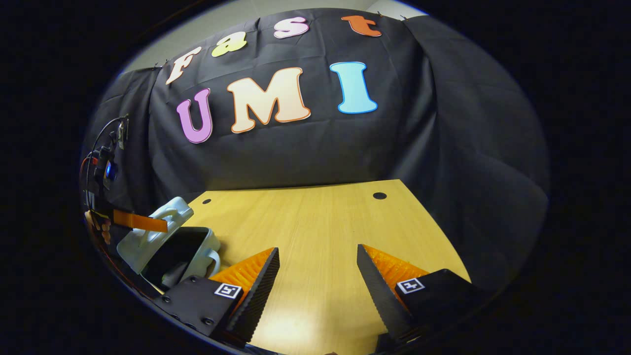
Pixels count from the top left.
Say which is nearer to the lens: point (x=248, y=233) or point (x=368, y=123).
Point (x=248, y=233).
Which is farther out, point (x=431, y=119) or point (x=308, y=270)?
Point (x=431, y=119).
Compute the depth of point (x=390, y=210) in camera coordinates. Use centimeters.
48.8 cm.
By what amount is point (x=261, y=186) deeper than point (x=271, y=244)? Use centimeters.
34.6 cm.
